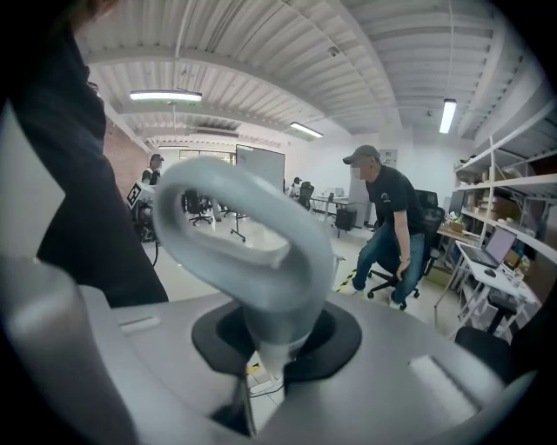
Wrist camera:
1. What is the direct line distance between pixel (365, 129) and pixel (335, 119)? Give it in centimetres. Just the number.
105
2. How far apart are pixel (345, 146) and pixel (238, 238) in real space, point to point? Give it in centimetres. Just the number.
410
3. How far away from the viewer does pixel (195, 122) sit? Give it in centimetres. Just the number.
312
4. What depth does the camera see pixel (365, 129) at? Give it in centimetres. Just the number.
301
